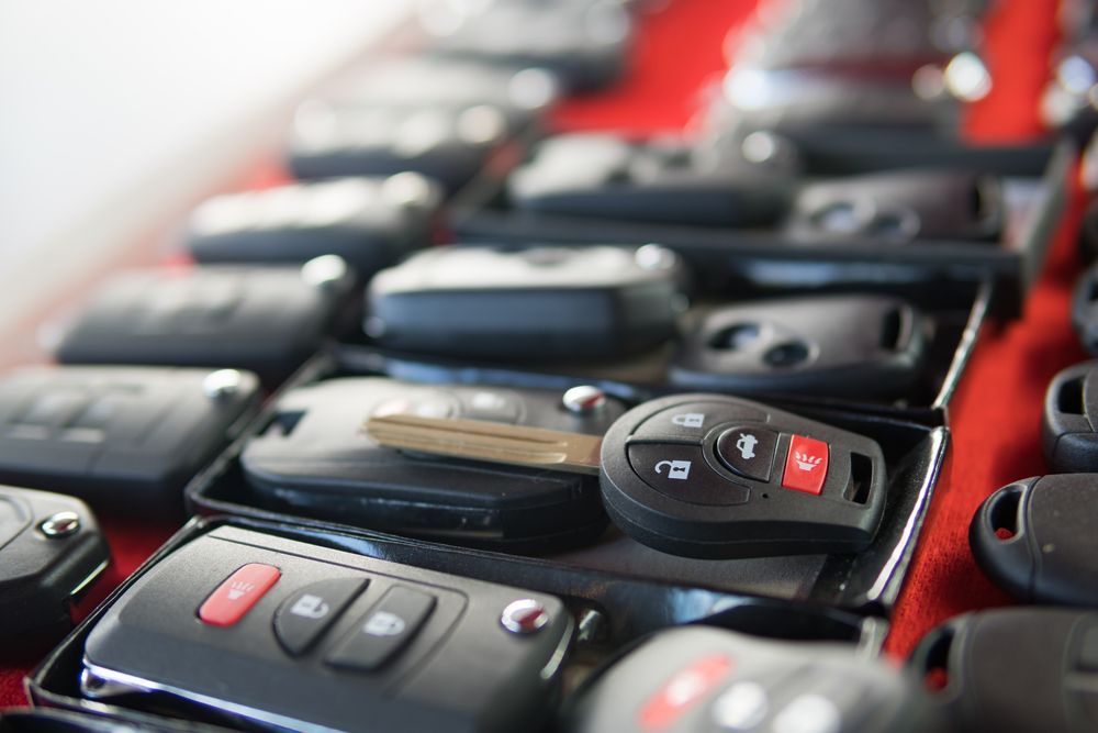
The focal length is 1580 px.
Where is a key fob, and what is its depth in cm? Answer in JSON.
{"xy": [418, 482], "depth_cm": 30.3}
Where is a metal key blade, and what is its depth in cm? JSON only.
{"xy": [488, 441], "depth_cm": 30.6}
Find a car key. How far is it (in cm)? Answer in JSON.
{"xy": [694, 474], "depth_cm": 28.5}
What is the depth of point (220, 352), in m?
0.38
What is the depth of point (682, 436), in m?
0.29
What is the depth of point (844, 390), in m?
0.32
